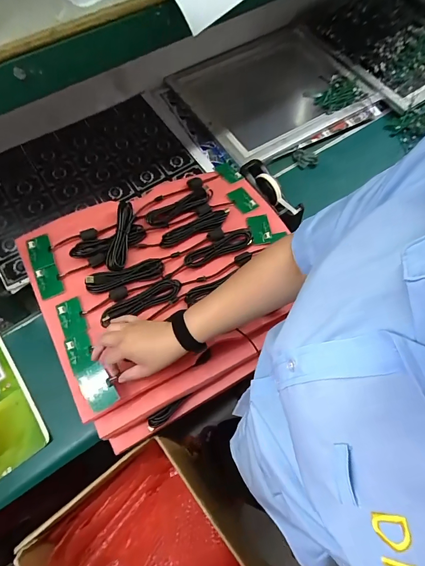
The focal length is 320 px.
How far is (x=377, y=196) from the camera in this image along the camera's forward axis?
0.310 meters

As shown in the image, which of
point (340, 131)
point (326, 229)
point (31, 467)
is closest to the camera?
point (326, 229)

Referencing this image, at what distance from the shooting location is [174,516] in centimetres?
68.8

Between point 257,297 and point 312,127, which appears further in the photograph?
point 312,127

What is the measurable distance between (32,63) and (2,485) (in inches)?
28.16

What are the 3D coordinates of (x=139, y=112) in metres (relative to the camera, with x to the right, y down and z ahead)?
(-0.217, -0.510, 0.970)

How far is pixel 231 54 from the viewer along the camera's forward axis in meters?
1.110

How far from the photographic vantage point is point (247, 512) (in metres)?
0.681

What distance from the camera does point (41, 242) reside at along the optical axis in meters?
0.639

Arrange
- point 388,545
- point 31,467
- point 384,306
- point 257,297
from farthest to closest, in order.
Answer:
point 31,467, point 257,297, point 384,306, point 388,545

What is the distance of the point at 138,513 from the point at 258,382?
47.3cm

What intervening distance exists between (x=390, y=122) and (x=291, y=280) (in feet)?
2.803

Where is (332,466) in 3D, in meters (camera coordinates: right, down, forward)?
(0.082, 0.126, 0.223)

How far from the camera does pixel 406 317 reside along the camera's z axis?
0.221 m

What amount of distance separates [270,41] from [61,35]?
1.041 metres

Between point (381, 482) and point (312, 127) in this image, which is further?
point (312, 127)

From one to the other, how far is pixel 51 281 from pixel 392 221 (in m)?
0.581

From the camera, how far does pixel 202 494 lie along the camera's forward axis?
1.963 ft

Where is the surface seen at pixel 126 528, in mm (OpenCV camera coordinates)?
(-173, 496, 655)

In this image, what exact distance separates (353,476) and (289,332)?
4.96 inches

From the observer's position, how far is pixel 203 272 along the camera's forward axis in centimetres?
64.9

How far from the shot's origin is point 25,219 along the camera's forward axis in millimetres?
815

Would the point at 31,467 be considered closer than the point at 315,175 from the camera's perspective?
Yes
